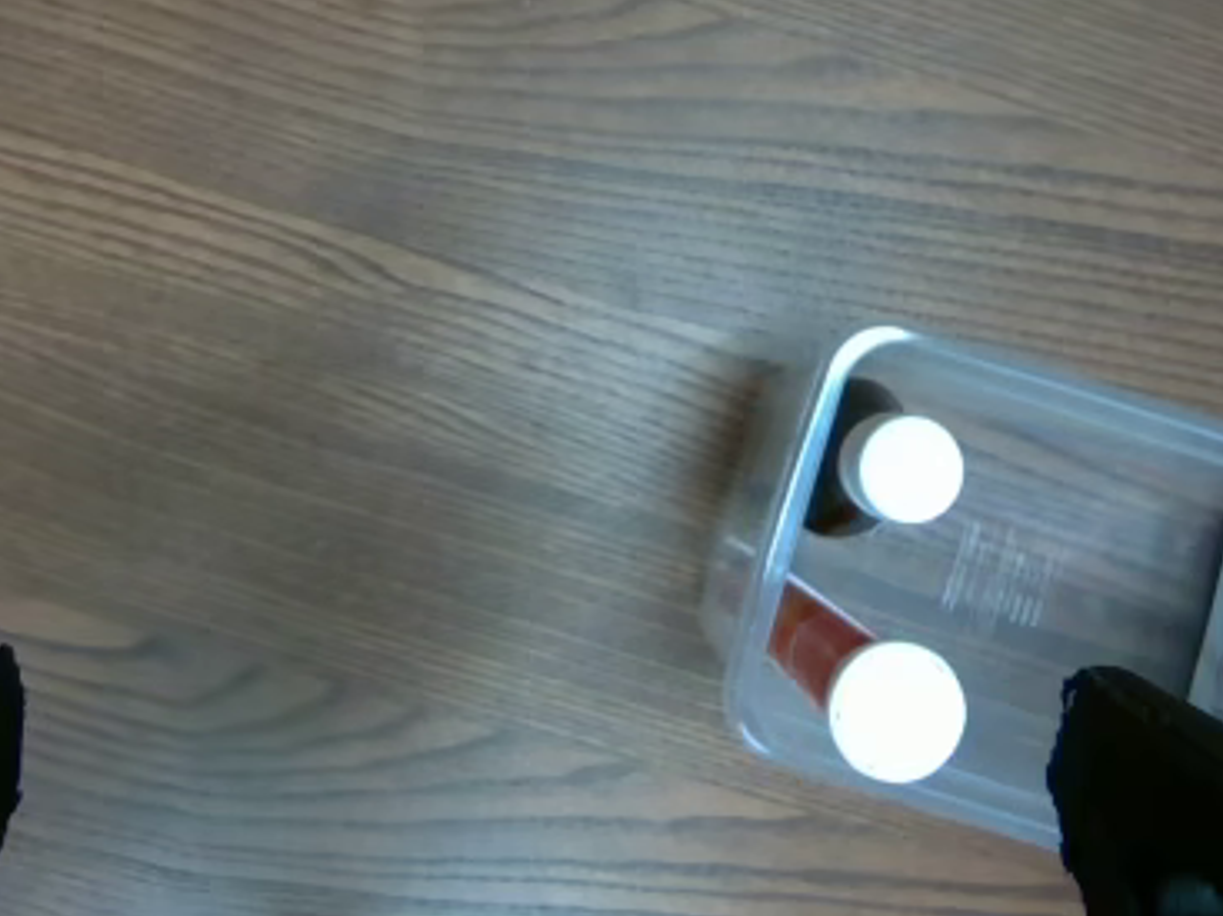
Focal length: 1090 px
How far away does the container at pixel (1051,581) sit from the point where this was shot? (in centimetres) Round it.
41 cm.
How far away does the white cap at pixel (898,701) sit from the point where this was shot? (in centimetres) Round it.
27 cm.
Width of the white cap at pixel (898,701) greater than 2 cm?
Yep.
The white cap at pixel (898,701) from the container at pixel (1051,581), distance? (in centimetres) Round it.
18 cm.
